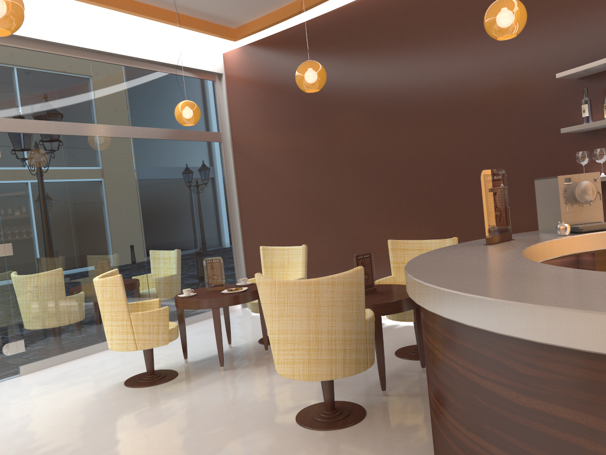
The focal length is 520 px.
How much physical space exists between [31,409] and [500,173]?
403 cm

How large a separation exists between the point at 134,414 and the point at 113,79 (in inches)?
165

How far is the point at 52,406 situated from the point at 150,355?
87 cm

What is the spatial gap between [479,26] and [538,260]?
10.7 feet

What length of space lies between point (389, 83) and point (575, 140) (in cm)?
226

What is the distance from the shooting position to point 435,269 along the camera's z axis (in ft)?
7.15

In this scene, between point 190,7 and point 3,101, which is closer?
point 3,101

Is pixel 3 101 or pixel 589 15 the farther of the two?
pixel 3 101

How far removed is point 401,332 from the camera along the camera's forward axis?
554 centimetres

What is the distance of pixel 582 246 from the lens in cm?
293

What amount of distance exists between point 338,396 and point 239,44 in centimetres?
559

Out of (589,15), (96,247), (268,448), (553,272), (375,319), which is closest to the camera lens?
(553,272)

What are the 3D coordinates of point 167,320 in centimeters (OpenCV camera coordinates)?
(-118, 81, 456)

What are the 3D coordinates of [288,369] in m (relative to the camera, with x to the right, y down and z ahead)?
(-0.09, 0.89, 3.29)

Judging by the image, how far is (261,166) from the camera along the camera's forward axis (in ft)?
24.6

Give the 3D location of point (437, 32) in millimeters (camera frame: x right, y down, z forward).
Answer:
(1409, -2044, 5518)

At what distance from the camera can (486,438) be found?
1664 mm

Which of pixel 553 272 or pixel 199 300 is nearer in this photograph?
pixel 553 272

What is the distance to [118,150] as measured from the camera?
6.40 metres

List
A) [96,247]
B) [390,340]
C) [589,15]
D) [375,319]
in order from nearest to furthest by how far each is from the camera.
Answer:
[375,319] → [589,15] → [390,340] → [96,247]

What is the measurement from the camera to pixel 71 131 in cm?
594

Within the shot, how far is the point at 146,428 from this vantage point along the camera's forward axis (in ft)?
12.0

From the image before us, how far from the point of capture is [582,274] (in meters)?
1.71
